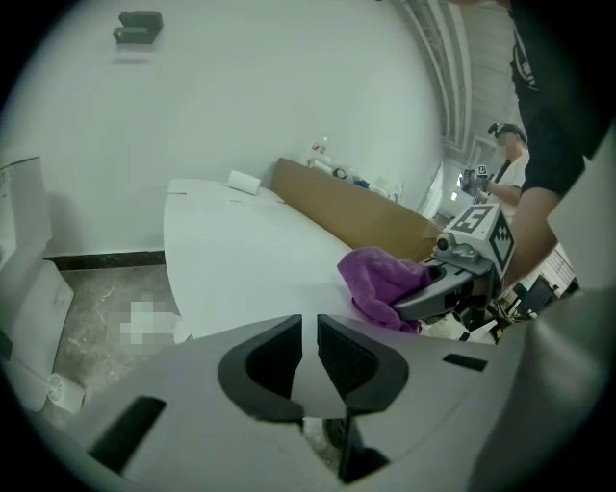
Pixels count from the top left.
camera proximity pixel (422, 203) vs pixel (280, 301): pixel (280, 301)
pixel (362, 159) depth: 1.024 m
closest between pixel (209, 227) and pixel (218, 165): pixel (209, 227)
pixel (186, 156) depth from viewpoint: 0.440 m
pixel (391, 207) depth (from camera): 0.317 m
